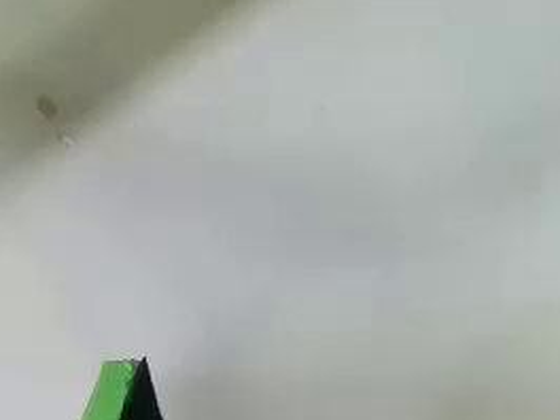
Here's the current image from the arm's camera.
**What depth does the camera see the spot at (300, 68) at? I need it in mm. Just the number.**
239

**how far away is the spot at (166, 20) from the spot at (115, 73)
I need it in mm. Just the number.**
25

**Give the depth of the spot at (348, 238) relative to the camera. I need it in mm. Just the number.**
234

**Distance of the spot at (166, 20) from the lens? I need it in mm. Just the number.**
250

